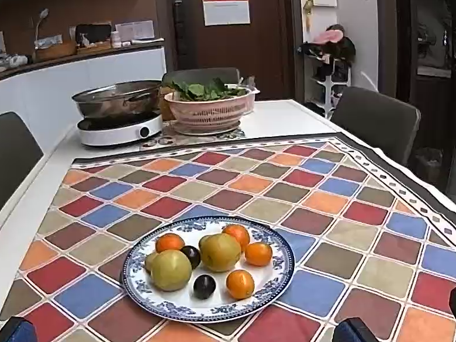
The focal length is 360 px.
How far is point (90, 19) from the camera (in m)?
2.012
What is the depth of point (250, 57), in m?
2.405
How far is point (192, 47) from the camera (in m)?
2.343
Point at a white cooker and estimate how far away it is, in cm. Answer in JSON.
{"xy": [120, 113], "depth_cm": 92.4}
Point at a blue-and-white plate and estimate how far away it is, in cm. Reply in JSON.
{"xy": [269, 288], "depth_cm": 39.8}
